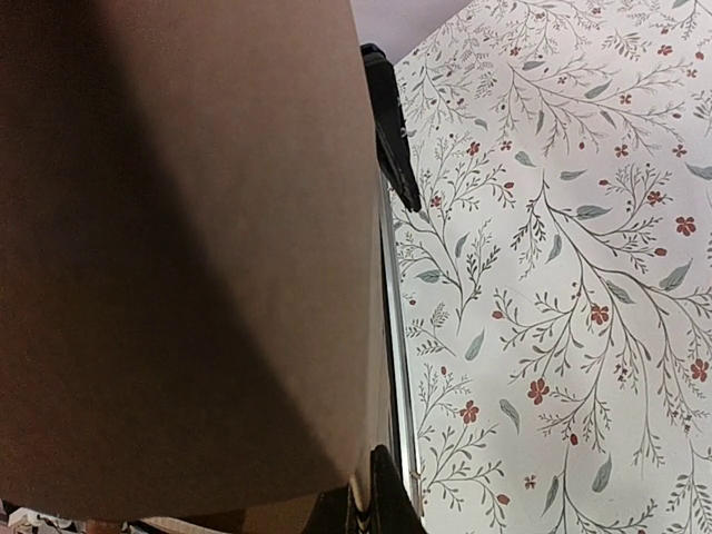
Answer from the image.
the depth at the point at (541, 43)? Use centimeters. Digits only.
38.3
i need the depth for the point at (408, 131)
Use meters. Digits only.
0.527
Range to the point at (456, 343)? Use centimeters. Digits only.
33.0
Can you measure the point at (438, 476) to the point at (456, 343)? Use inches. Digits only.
4.7
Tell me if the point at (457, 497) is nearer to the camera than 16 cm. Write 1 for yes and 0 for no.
0
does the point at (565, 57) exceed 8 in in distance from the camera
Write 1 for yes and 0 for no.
1
